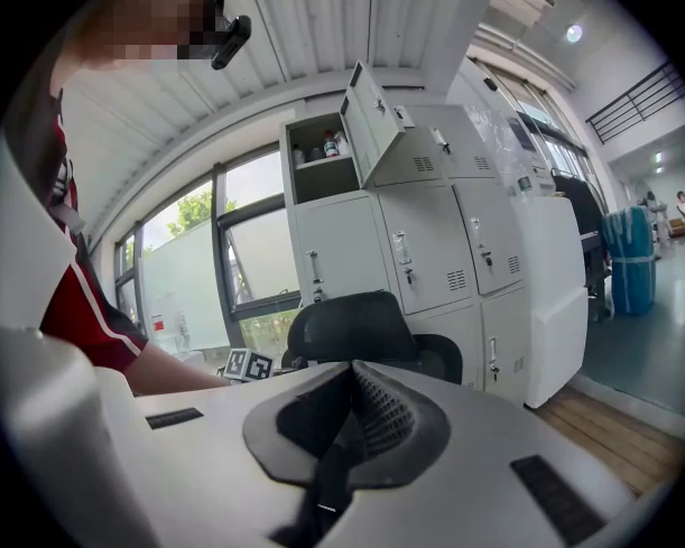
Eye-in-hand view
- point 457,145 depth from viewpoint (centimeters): 54
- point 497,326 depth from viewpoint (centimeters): 50
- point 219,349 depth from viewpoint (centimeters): 135
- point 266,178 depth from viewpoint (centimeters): 145
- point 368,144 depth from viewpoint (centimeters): 47
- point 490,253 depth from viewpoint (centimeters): 48
